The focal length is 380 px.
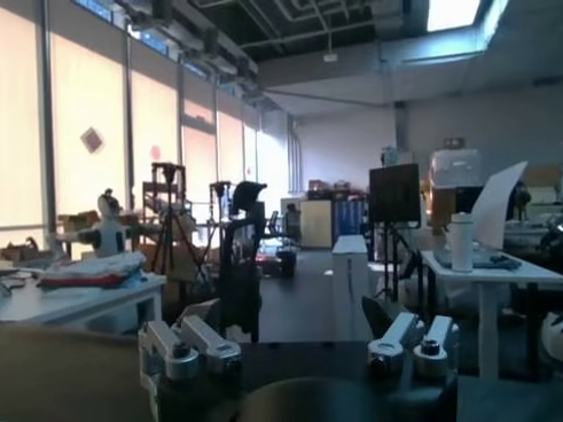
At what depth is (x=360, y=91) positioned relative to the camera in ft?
24.391

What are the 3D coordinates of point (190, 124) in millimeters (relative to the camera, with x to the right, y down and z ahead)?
(-1597, -1517, 6630)

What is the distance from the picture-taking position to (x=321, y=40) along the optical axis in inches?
259.71

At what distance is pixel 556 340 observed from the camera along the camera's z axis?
2306 millimetres

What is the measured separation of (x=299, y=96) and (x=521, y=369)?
21.578ft

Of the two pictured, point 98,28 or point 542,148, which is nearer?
point 98,28

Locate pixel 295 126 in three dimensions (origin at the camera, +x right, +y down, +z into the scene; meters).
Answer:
(0.296, -1.855, 8.384)

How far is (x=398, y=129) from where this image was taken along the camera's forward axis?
7.832 meters

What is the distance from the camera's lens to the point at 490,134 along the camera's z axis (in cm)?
736.1

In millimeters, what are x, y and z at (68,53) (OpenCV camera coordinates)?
(-2488, -1834, 4351)

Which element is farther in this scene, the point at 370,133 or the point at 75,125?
the point at 370,133

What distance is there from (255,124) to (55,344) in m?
8.146

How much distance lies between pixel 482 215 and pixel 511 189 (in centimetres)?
46.3

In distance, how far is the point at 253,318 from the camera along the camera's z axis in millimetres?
2141

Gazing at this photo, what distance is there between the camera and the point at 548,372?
2.197 metres

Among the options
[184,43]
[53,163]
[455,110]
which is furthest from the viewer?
[455,110]

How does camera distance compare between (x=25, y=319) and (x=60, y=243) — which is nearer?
(x=25, y=319)

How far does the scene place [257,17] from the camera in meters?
5.840

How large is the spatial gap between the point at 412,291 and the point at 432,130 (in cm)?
505.7

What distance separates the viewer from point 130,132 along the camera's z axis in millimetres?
5269

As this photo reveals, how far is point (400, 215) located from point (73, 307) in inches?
66.72

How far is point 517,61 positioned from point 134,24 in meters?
5.896

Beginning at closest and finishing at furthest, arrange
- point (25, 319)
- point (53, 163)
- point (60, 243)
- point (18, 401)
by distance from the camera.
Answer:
1. point (18, 401)
2. point (25, 319)
3. point (60, 243)
4. point (53, 163)
